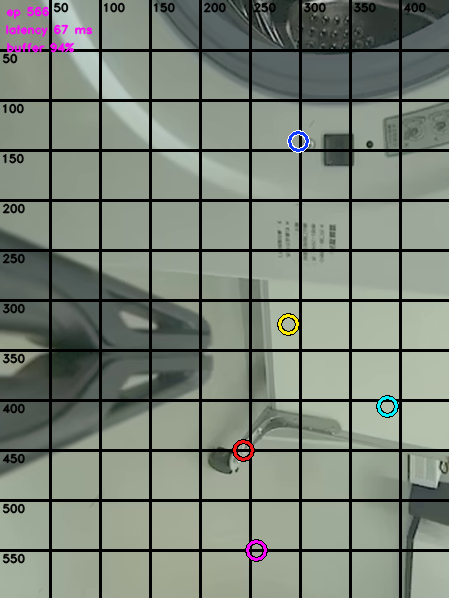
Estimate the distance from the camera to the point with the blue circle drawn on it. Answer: about 0.43 m
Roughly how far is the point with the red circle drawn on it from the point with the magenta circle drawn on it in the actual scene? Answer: about 0.40 m
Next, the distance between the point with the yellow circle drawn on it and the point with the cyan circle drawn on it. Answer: about 0.26 m
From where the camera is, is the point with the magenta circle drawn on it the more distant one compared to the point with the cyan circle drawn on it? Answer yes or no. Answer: yes
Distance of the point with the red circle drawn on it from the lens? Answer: about 1.27 m
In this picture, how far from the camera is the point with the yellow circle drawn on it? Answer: about 1.26 m
